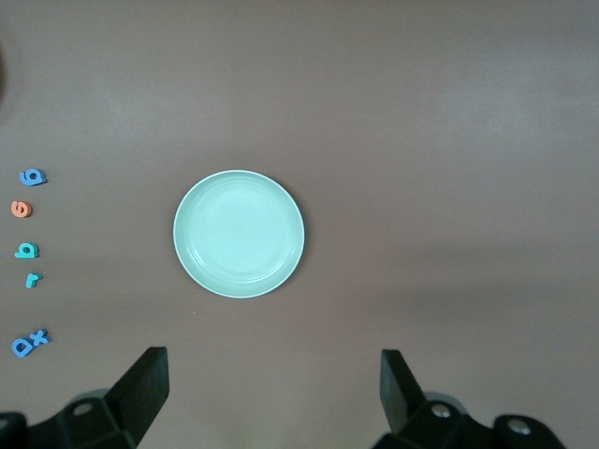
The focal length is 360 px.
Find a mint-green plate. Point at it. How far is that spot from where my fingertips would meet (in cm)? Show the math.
Where the fingertips would meet: at (278, 357), depth ~ 16.4 cm
Mint-green plate: at (238, 229), depth ~ 56.9 cm
Forward = object depth - fingertip depth = 56.9 - 16.4 = 40.5 cm
Right of the fingertips ~ -8.9 cm
Down from the fingertips ~ -5.4 cm
Distance = sqrt(forward**2 + right**2 + down**2) = sqrt(40.5**2 + (-8.9)**2 + (-5.4)**2) = 41.8 cm
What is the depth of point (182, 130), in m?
0.549
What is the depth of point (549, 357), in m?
0.603
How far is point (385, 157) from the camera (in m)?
0.554
